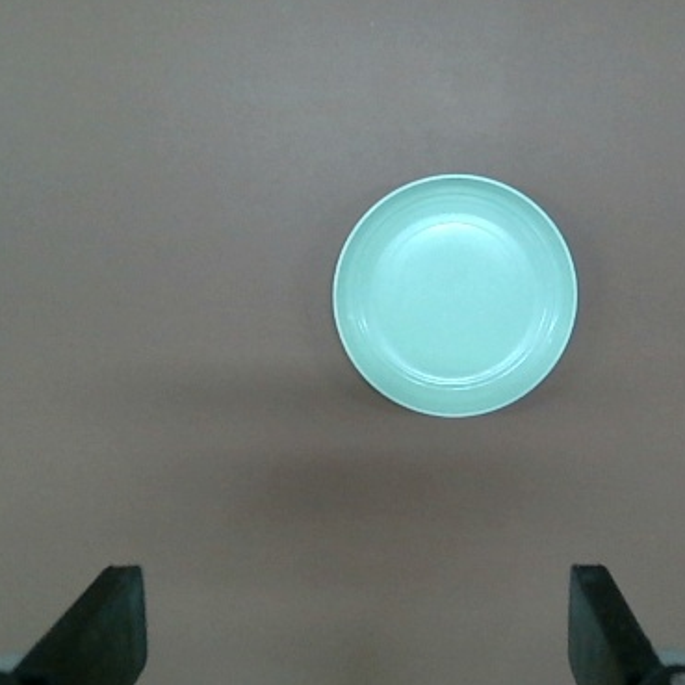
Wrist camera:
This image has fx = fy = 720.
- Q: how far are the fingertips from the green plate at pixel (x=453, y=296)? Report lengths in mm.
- about 448 mm
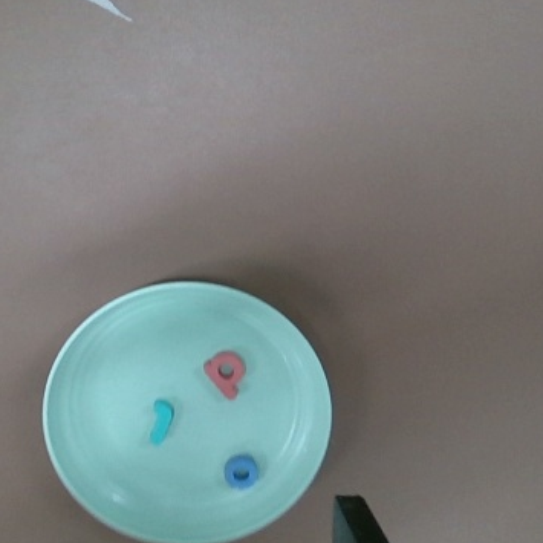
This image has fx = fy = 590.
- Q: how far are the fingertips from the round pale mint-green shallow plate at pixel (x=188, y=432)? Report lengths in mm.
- about 269 mm
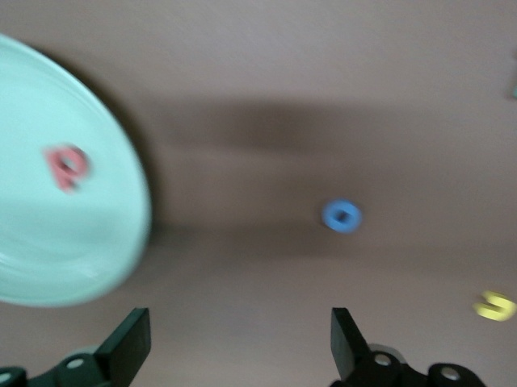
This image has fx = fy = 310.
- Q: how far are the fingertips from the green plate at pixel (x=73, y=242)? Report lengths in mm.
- about 165 mm
